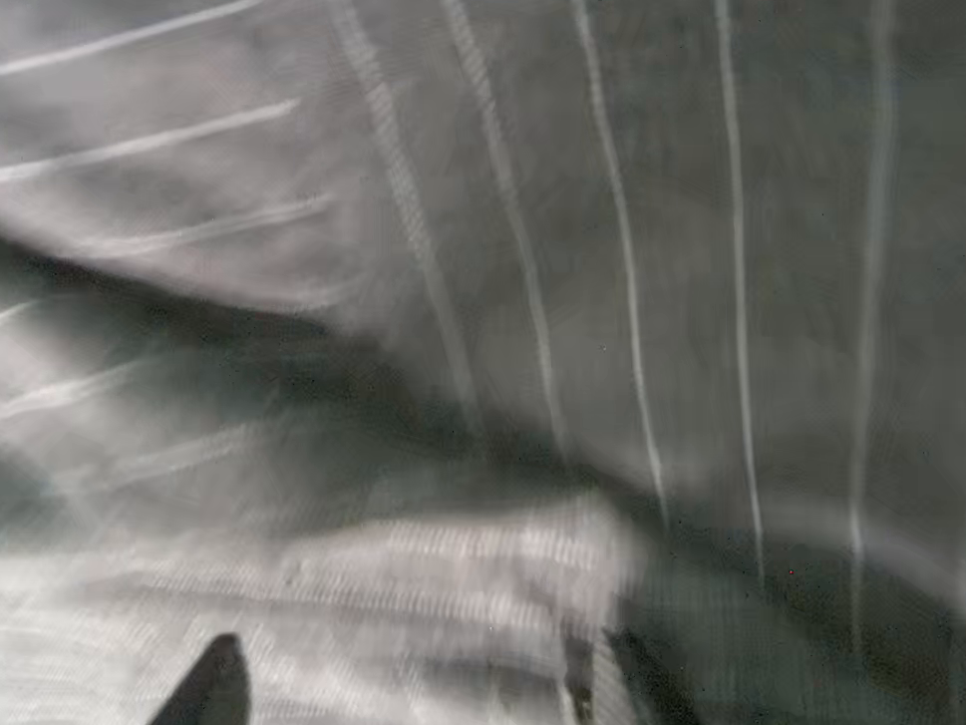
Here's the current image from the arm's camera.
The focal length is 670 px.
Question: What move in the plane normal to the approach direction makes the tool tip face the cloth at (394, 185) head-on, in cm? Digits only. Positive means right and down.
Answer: [-0.1, -6.2]

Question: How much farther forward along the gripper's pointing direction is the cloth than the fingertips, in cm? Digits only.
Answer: 1.3

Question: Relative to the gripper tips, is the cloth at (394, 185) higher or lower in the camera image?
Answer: higher

